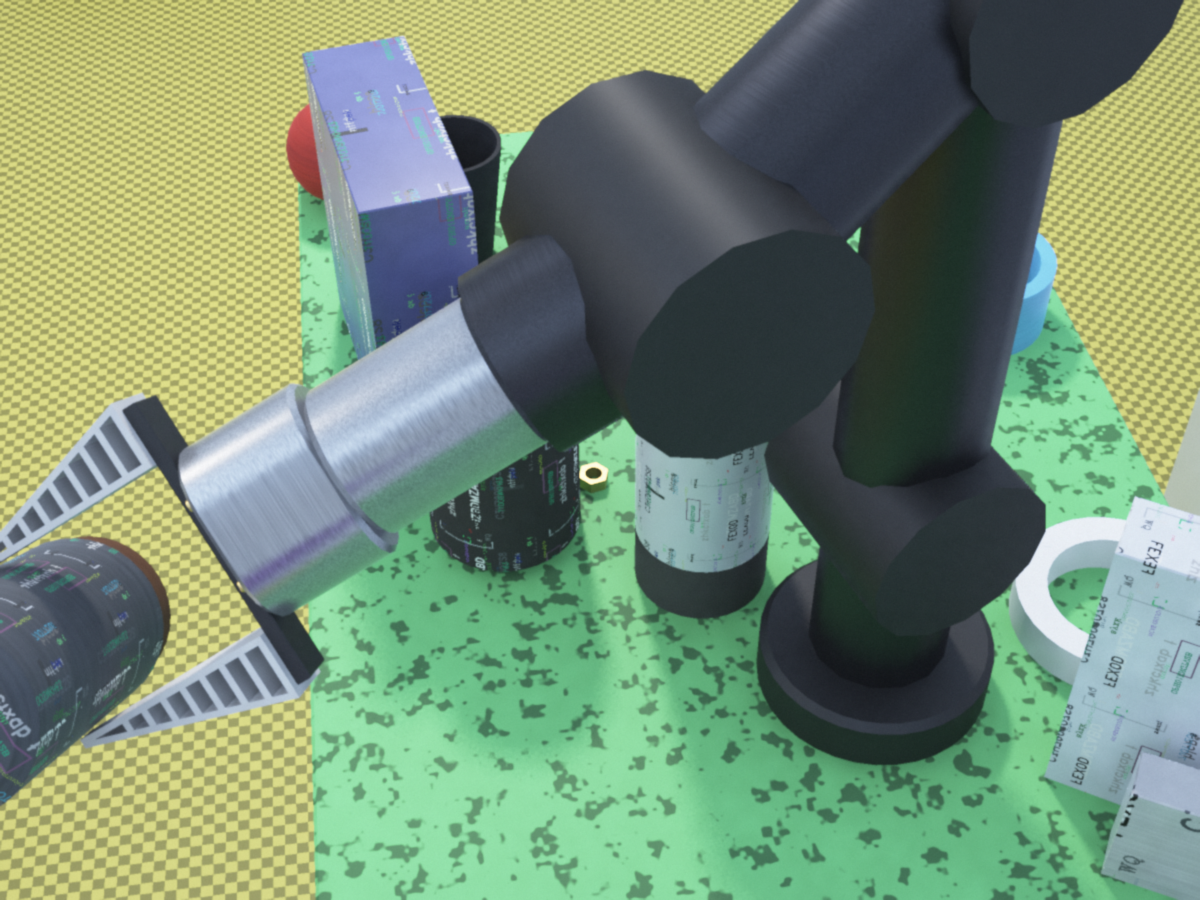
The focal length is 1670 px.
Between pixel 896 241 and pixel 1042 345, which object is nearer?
pixel 896 241

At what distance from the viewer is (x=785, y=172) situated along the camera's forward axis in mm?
556

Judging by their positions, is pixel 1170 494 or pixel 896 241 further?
pixel 1170 494

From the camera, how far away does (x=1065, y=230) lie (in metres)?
2.356

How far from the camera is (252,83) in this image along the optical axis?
263.9 centimetres

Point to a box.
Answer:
(387, 189)

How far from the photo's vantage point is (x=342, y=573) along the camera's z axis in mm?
599

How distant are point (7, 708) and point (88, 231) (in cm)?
193.9

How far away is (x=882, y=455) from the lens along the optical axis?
751 mm

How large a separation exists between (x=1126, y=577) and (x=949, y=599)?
8.5cm

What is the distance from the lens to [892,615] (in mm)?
782

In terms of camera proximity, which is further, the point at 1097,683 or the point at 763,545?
the point at 763,545

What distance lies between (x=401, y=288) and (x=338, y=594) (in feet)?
0.587

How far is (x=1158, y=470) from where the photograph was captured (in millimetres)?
2020

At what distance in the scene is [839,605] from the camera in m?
0.837

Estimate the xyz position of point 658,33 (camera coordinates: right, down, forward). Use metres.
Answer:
(0.096, -0.682, 2.736)

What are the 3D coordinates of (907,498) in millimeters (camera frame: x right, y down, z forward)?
(139, 22, 755)

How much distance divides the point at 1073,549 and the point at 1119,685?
0.545 feet
